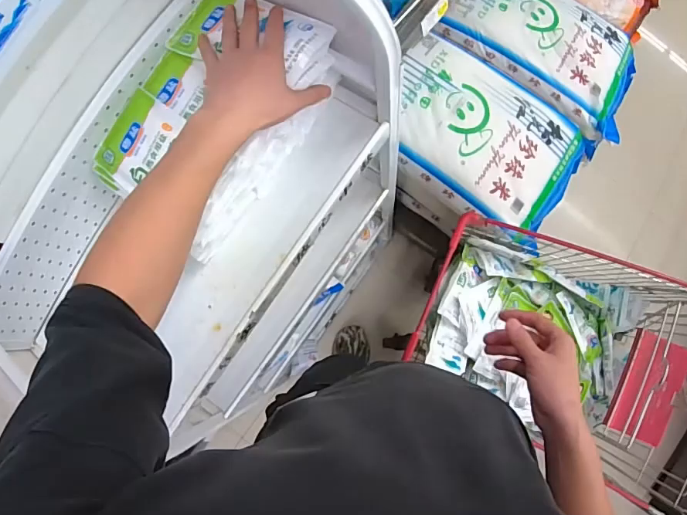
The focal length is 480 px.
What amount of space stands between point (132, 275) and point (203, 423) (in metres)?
0.56

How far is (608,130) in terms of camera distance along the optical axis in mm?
1054

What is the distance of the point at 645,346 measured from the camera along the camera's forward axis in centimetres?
82.5

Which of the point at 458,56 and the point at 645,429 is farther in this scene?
the point at 458,56

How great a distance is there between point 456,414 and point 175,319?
40.7 cm

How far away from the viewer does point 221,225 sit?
1.857 feet

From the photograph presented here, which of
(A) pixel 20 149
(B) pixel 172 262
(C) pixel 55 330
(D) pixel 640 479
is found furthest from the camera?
(D) pixel 640 479

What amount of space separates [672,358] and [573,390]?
61.7 centimetres

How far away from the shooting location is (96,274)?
371mm

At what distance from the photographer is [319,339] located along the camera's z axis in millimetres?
1527

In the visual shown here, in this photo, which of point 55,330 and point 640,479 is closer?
point 55,330

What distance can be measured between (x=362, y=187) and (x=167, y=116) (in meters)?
0.48

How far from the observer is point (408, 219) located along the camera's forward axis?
1.52 meters

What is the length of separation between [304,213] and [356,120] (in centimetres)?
14.8

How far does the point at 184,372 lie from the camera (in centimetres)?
60.3

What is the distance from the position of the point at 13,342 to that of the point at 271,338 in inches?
19.61

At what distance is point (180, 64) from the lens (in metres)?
0.54

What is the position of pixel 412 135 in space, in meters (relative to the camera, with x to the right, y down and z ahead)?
(0.157, -0.275, 1.043)

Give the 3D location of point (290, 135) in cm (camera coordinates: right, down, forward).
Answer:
(-6.7, -15.8, 60.0)

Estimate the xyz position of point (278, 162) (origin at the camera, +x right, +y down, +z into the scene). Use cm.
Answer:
(-8.2, -12.3, 60.3)

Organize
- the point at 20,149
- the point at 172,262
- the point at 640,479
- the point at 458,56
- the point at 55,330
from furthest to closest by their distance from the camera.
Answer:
the point at 458,56, the point at 640,479, the point at 20,149, the point at 172,262, the point at 55,330

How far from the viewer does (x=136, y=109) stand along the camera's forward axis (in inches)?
21.11

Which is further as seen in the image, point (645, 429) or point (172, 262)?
point (645, 429)
